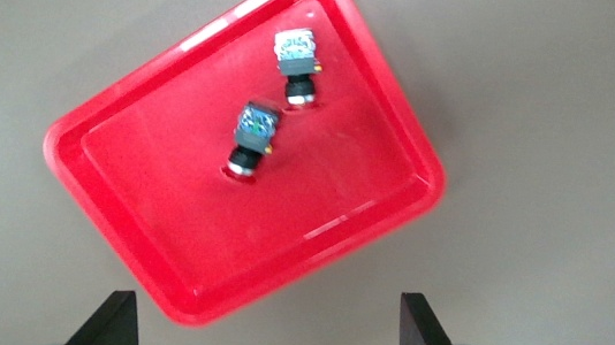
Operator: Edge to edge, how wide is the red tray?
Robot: 327 mm.
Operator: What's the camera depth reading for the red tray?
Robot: 480 mm.
